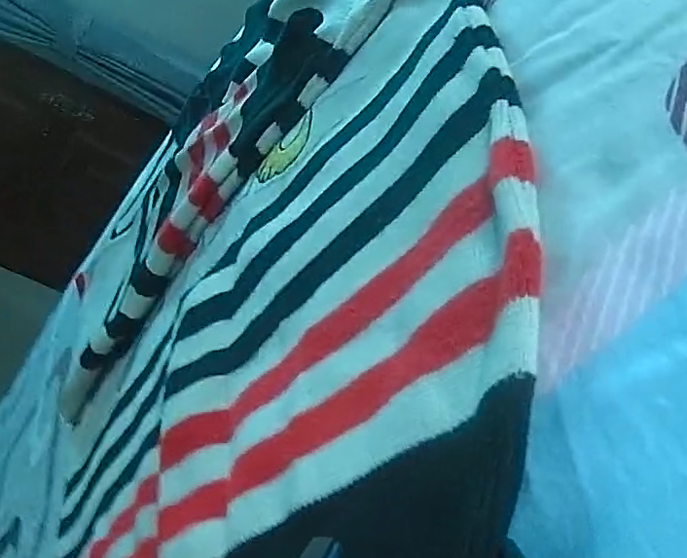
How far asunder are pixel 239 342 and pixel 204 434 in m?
0.04

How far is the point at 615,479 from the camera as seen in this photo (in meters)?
0.13

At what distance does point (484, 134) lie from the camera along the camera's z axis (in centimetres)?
21.9

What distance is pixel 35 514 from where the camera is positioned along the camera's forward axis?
1.942 feet

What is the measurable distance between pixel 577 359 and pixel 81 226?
251.5 cm

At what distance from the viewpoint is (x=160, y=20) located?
6.654 ft

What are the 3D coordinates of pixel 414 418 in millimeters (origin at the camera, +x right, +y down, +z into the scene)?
(19, 37, 192)

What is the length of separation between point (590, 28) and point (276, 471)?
177 millimetres

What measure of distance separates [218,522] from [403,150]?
0.15 meters

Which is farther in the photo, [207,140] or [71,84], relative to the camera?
[71,84]

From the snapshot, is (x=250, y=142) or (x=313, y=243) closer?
(x=313, y=243)

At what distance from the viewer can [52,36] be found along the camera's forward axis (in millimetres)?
1885

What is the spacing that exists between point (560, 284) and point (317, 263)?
0.12m

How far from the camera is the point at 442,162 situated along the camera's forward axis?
0.774 feet

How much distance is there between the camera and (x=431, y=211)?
0.23 metres

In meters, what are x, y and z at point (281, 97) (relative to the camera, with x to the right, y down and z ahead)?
(-0.035, -0.100, 0.390)

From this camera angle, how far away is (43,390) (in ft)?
2.55

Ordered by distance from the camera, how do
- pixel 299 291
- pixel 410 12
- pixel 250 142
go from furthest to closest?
1. pixel 250 142
2. pixel 410 12
3. pixel 299 291

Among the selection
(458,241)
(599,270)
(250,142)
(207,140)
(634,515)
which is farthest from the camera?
(207,140)

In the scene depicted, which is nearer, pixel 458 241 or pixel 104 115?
pixel 458 241

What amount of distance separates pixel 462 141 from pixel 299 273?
92 mm

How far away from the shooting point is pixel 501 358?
167 millimetres

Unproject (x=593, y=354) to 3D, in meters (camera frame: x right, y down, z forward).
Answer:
(0.055, 0.016, 0.154)
